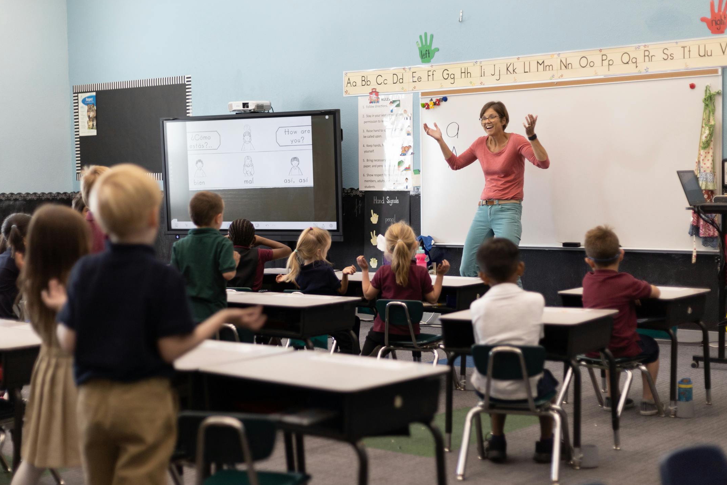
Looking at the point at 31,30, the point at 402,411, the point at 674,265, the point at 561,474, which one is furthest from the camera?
the point at 31,30

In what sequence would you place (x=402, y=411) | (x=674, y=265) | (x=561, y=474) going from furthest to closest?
1. (x=674, y=265)
2. (x=561, y=474)
3. (x=402, y=411)

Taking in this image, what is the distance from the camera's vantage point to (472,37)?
7517 mm

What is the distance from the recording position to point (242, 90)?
9.07m

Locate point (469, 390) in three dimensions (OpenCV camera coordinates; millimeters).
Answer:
(667, 934, 5366)

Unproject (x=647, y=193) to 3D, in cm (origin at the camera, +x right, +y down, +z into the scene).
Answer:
(223, -39, 670)

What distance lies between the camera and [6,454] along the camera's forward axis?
4058mm

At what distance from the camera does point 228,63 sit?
9.15 metres

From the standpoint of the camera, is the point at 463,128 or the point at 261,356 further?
the point at 463,128

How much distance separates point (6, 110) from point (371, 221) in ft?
15.9

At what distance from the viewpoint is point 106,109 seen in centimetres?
1012

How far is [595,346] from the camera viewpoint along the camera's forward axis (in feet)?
12.4

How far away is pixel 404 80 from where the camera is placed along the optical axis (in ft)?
26.1

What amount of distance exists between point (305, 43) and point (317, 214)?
5.88 feet

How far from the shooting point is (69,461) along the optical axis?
260cm

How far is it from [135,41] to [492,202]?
205 inches

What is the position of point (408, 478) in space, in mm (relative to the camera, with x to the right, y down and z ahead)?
(190, 1000, 3589)

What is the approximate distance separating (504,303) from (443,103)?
177 inches

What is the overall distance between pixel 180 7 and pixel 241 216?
264cm

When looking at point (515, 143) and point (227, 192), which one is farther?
point (227, 192)

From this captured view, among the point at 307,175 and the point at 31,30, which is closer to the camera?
the point at 307,175

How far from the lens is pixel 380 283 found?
5.07 m

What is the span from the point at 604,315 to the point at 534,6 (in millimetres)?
4112
